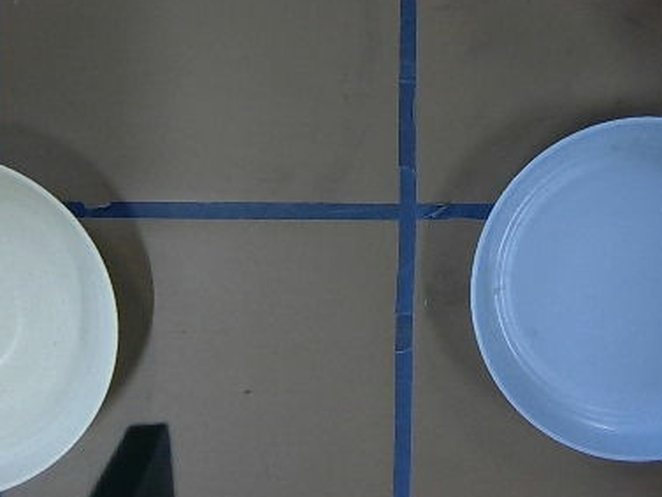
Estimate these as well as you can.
[request] How far must I push the gripper forward so the fingertips line up with the blue plate seen at 643,285? A rough figure will do. Write numbers in words.
[reply] Thirty-two centimetres
[request] Work out how far left or right the blue plate seen at 643,285 is from the claw. A rough figure will do. Write numbers in words.
[reply] Sixteen centimetres to the right
